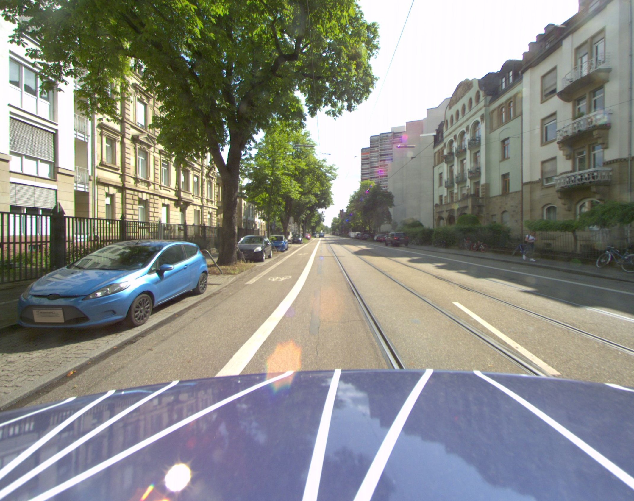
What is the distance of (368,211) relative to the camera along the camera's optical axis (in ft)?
196

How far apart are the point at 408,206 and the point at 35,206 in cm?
5442

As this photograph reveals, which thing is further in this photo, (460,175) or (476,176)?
(460,175)

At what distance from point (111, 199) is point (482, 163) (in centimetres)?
3358

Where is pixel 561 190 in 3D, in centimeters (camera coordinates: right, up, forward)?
(1715, 414, 1737)

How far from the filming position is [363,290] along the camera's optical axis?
786 cm

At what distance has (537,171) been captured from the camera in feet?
68.9

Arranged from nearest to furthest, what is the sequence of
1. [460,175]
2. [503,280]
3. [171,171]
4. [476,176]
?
[503,280]
[171,171]
[476,176]
[460,175]

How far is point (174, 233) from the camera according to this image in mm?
15631

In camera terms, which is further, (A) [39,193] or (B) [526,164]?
(B) [526,164]

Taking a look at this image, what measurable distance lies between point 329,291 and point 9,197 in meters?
15.5

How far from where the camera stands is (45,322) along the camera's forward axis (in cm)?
440

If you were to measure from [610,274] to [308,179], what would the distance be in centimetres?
2264

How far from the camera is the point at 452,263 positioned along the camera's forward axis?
46.9 ft

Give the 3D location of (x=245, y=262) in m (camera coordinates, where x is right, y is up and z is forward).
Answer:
(-3.75, -0.59, 15.01)

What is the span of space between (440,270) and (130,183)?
21712 mm

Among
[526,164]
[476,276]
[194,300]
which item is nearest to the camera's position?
[194,300]

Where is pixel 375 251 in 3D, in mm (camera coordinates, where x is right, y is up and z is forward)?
(5077, -79, 22775)

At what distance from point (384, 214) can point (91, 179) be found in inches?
1962

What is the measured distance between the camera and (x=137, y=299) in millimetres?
5082

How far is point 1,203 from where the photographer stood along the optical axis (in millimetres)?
12939

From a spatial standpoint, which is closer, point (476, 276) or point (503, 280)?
point (503, 280)

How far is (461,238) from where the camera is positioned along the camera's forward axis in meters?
22.7
